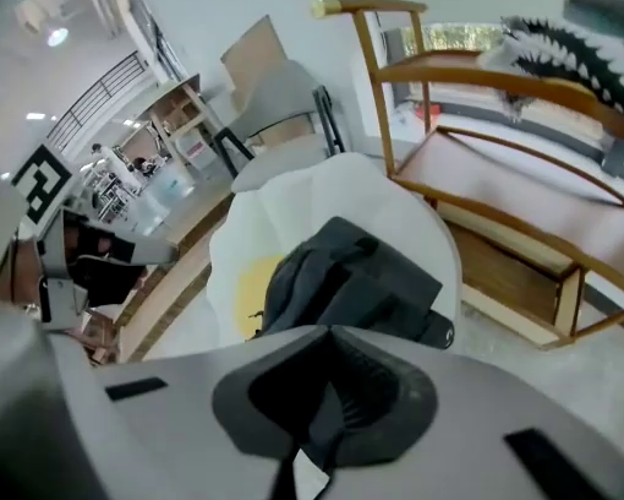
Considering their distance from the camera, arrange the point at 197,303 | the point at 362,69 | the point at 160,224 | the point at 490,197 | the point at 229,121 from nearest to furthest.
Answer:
the point at 490,197, the point at 362,69, the point at 197,303, the point at 229,121, the point at 160,224

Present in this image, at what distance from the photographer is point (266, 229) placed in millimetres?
697

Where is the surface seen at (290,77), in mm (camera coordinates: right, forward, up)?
(-113, 625, 758)

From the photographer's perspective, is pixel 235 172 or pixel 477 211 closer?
pixel 477 211

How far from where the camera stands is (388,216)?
0.35 meters

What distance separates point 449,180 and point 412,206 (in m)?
0.11

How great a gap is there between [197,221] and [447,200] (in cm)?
145.4

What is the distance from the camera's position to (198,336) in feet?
3.07

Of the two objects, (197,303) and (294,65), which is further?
(197,303)

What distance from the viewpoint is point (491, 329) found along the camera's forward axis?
1.408ft

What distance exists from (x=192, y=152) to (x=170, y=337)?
173.0cm

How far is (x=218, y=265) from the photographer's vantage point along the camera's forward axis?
29.82 inches

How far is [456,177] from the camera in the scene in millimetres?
306

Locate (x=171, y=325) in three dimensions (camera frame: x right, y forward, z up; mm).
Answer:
(-929, 1041, -505)

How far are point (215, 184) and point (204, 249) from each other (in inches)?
24.03

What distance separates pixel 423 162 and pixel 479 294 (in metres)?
0.45

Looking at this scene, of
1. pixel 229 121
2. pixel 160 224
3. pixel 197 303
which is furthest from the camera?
pixel 160 224

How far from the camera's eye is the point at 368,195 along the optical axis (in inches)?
14.95

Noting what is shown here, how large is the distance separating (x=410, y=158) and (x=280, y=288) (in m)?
0.43

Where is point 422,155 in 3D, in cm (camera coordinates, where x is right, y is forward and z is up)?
(28.1, 38.6, 24.2)

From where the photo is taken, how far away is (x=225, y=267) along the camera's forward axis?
0.75m

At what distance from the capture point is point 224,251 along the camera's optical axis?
2.461 feet

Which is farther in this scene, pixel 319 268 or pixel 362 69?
pixel 362 69
